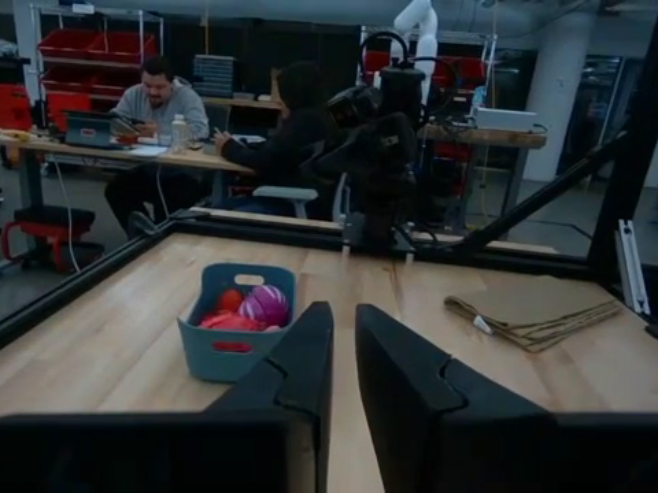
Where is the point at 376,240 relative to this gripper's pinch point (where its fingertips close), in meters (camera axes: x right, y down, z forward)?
(0.077, -0.031, 0.664)

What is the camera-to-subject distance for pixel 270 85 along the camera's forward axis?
5.038 m

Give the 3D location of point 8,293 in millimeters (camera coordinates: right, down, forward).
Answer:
(-1713, 253, 2254)

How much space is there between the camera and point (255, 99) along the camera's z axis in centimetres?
484.3

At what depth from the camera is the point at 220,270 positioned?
0.505 m

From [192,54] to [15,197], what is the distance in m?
2.672

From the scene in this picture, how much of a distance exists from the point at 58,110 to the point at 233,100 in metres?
2.462

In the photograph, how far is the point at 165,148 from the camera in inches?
89.59

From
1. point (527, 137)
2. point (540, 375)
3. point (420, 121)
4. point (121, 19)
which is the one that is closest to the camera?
point (540, 375)

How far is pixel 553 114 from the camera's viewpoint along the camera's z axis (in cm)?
482.5

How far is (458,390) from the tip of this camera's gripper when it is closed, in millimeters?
48

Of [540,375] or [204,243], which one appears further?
[204,243]

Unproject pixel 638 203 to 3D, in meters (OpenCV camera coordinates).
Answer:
(0.485, -0.068, 0.722)

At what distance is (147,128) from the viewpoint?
253.0 centimetres

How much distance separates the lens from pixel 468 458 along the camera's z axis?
0.165ft

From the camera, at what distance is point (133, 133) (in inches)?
94.45

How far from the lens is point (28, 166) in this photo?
257.9cm

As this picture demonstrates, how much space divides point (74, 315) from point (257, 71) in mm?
5014

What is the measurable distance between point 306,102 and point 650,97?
1578 mm

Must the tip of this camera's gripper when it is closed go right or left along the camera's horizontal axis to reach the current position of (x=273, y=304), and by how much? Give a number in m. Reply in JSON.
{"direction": "left", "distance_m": 0.061}

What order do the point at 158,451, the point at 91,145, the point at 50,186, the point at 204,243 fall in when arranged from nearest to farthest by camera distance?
the point at 158,451 → the point at 204,243 → the point at 91,145 → the point at 50,186

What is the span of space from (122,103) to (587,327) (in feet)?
9.776

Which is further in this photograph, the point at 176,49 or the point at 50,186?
the point at 176,49

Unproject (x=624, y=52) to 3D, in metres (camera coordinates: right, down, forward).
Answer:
(3.146, -2.072, 4.901)

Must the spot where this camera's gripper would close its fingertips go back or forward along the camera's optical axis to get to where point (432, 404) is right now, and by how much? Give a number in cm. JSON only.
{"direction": "back", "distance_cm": 4.9}

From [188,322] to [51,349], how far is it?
14.0 centimetres
